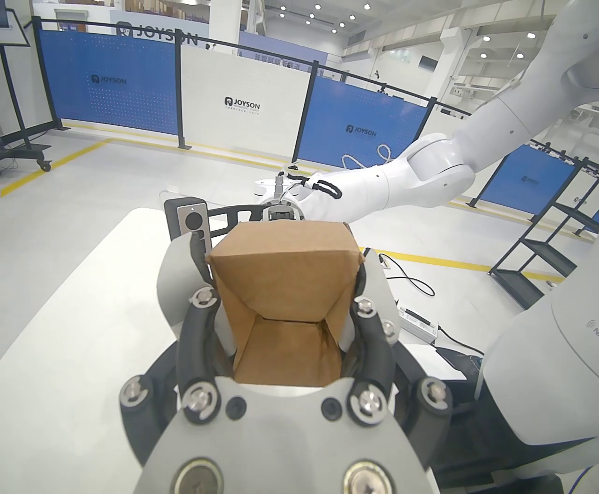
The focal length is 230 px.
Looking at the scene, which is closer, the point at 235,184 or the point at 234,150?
the point at 235,184

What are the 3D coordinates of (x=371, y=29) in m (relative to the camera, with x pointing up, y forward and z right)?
(5.020, 4.728, 1.937)

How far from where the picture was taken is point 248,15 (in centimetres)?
351.2

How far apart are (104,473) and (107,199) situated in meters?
1.888

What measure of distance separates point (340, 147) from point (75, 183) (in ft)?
8.825

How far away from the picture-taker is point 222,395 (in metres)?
0.060

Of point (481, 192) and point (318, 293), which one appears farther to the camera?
point (481, 192)

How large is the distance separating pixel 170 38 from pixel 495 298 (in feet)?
12.415

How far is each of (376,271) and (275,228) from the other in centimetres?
5.7

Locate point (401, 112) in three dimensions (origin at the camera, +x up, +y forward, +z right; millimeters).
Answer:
(1595, 2509, 1335)

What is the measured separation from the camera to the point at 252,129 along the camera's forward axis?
2629 mm

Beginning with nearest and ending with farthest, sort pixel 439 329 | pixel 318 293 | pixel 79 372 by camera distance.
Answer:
pixel 318 293
pixel 79 372
pixel 439 329

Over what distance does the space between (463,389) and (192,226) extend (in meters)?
0.882

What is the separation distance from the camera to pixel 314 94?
2.401 m

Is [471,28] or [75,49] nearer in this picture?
[75,49]

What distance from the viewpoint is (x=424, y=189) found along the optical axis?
37.2 cm

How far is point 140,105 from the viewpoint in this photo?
243.0 cm

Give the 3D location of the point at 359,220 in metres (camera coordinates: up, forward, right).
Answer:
(0.296, 2.173, 0.708)

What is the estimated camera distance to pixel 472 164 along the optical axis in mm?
352

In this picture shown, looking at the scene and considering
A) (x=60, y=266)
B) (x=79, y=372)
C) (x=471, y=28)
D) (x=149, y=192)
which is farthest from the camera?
(x=471, y=28)

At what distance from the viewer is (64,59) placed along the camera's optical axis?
6.799ft

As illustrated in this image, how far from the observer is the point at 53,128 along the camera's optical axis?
2438 millimetres

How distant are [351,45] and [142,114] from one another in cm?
528.6
